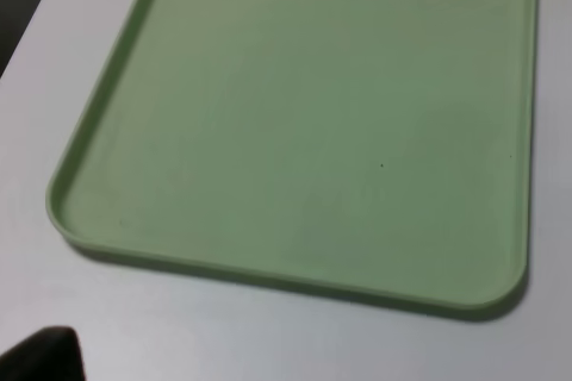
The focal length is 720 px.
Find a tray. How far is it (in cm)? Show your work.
Location: (328, 105)
Edges: (93, 96), (533, 112)
Size in pixels = sqrt((533 - 93)^2 + (112 - 96)^2) = 440 px
Real size ≈ 27.2 cm
Depth = focal length * real size / size in pixels = 720 * 27.2 / 440 = 44.5 cm
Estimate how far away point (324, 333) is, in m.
0.373
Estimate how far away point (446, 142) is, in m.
0.443
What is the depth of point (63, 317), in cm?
37.3
